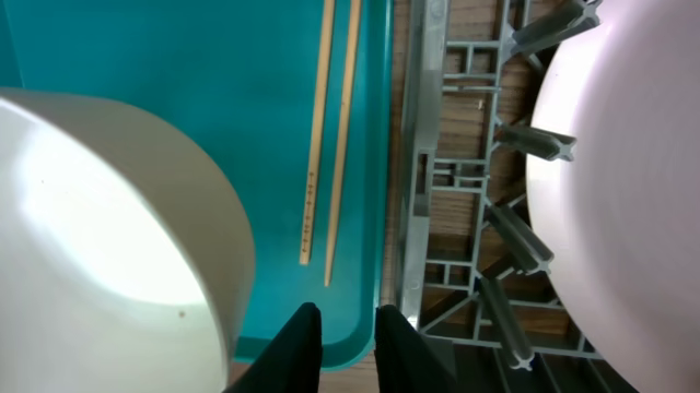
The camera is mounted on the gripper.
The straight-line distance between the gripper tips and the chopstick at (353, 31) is 0.19 m.
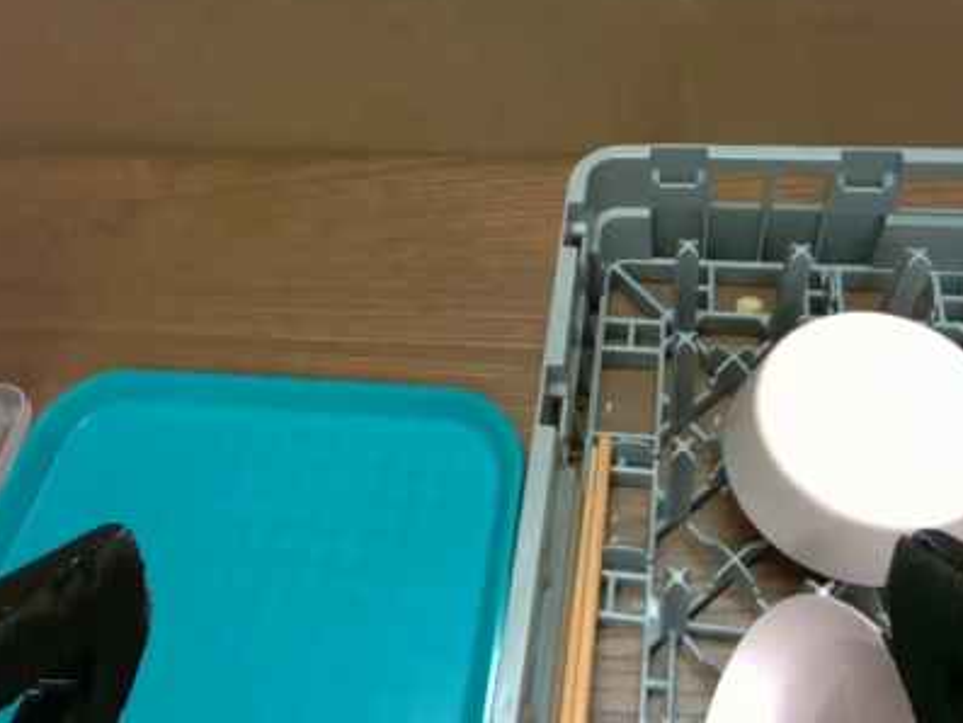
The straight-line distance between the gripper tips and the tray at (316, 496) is 0.37 m.
